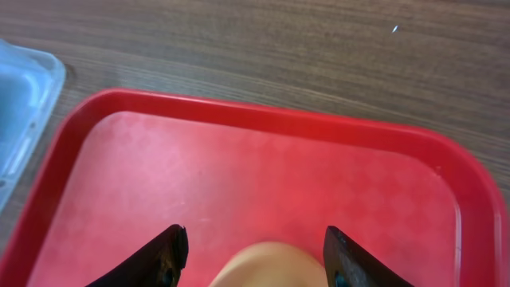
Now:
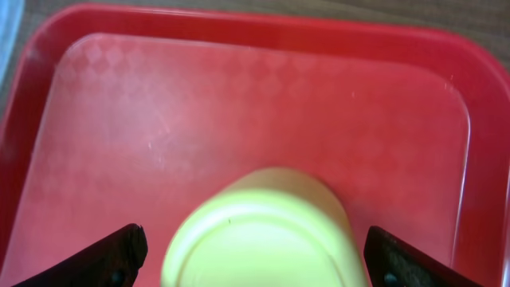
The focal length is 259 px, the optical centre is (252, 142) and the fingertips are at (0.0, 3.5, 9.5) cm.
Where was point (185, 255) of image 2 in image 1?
out of view
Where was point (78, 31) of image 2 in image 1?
[109, 109]
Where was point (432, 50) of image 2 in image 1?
[418, 143]
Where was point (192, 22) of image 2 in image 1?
[208, 108]
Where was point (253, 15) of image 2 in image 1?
[262, 106]
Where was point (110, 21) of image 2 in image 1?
[137, 103]
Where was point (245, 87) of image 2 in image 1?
[254, 165]
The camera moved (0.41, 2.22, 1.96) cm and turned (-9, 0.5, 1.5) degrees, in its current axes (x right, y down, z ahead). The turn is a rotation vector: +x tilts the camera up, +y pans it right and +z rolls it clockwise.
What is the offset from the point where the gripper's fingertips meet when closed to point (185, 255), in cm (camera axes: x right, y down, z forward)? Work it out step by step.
In image 1: out of view, so can't triangulate
Depth ~ 7.9 cm
Right of the camera = (x - centre x) * depth / focal length = (185 - 252) * 7.9 / 259 = -2.0 cm
Down from the camera = (y - centre y) * depth / focal length = (255 - 142) * 7.9 / 259 = 3.4 cm
From the fingertips = (right, down, depth) - fingertips = (-2.0, 3.4, 7.9) - (0.0, 3.5, 9.5) = (-2.0, -0.1, -1.6) cm
Would the fingertips close on that exact spot? maybe
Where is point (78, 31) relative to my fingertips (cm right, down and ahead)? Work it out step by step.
In image 1: (109, 109)
Lens distortion: small
With the camera's turn undone = (109, 109) rotated by (9, -0.5, -1.5) degrees = (100, 70)
Shift in y = 70 - 31 = 39 px
Pixels from centre = 70 - 142 = -72 px
Depth = (focal length * move down - pixels from centre * move ahead) / shift = (259 * 2.22 - (-72) * 1.96) / 39 = (574.98 - (-141.12)) / 39 = 716.1 / 39 = 18.4 cm
Right of the camera ~ -12.5 cm
Down from the camera ~ -8.0 cm
From the fingertips = (right, down, depth) - fingertips = (-12.5, -8.0, 18.4) - (0.0, 3.5, 9.5) = (-12.5, -11.5, 8.9) cm
Would the fingertips close on that exact spot? no
